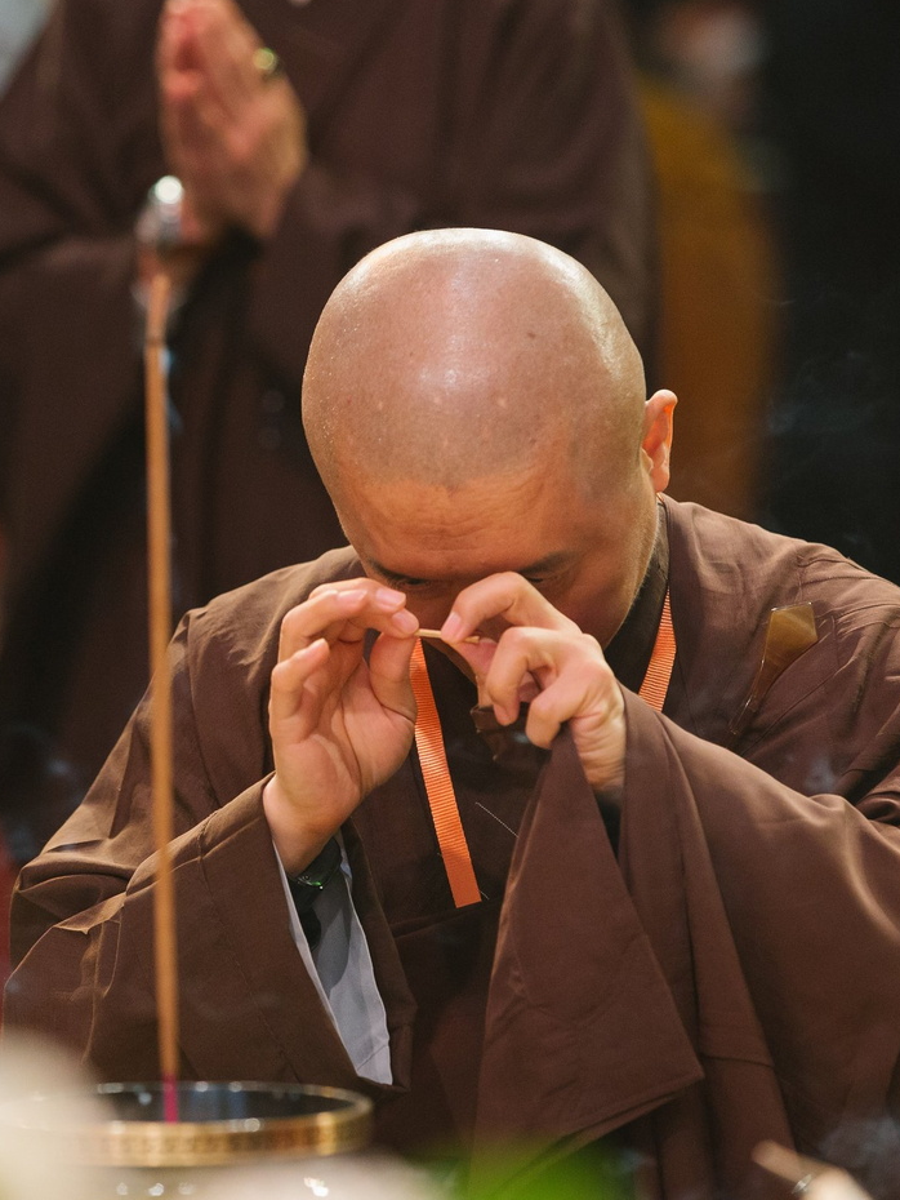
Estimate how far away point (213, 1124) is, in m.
2.486
